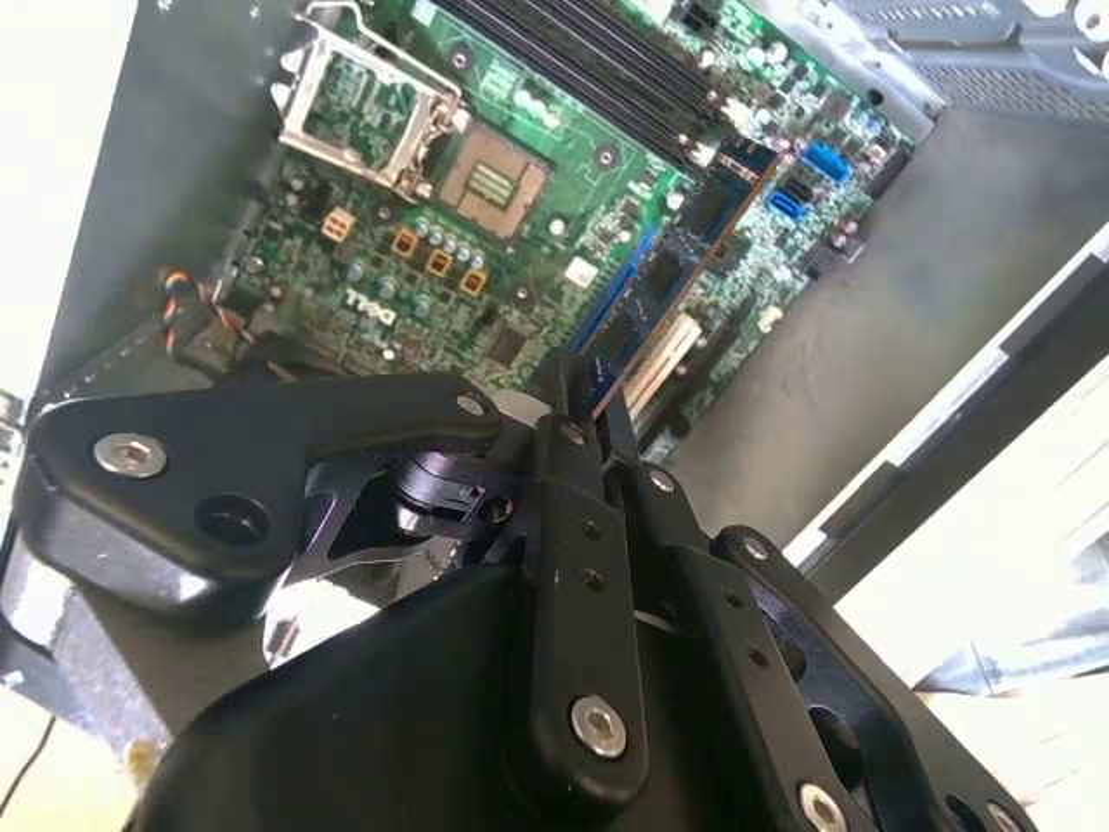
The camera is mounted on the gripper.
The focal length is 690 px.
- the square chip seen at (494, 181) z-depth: 31 centimetres
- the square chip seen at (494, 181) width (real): 4 centimetres
